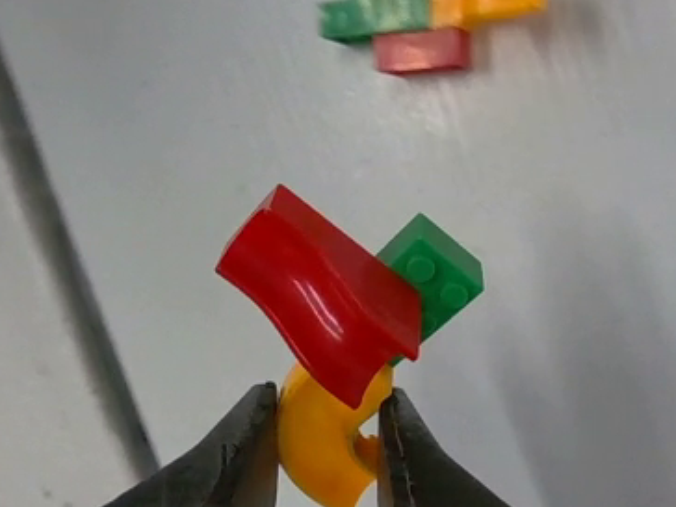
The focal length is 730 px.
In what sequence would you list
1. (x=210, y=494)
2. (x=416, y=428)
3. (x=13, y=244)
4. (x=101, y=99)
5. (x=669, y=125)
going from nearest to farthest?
(x=210, y=494) → (x=416, y=428) → (x=669, y=125) → (x=101, y=99) → (x=13, y=244)

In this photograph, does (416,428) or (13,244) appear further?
(13,244)

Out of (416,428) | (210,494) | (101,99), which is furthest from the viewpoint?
(101,99)

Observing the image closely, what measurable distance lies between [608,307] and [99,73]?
0.613 ft

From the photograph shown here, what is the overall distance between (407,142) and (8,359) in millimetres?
188

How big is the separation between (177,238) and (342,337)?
0.511 feet

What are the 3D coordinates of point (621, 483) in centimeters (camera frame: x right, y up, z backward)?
(8.4, -6.8, -20.9)

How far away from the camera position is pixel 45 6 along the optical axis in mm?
267

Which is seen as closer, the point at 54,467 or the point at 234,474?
the point at 234,474

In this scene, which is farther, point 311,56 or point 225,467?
point 311,56

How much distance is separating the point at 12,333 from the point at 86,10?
128 mm

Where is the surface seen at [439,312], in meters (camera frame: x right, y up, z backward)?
(0.018, -0.011, -0.130)

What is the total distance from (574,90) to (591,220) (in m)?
0.036

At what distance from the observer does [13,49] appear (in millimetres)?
276

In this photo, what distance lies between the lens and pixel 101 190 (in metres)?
0.270

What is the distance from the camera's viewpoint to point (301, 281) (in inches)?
4.60

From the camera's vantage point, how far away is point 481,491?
0.090 m

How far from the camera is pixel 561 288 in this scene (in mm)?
209

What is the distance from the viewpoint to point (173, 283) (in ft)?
0.864

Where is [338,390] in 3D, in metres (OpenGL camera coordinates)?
(0.000, -0.023, -0.119)

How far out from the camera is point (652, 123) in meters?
0.193

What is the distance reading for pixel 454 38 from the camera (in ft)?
0.645

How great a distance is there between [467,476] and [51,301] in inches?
8.97
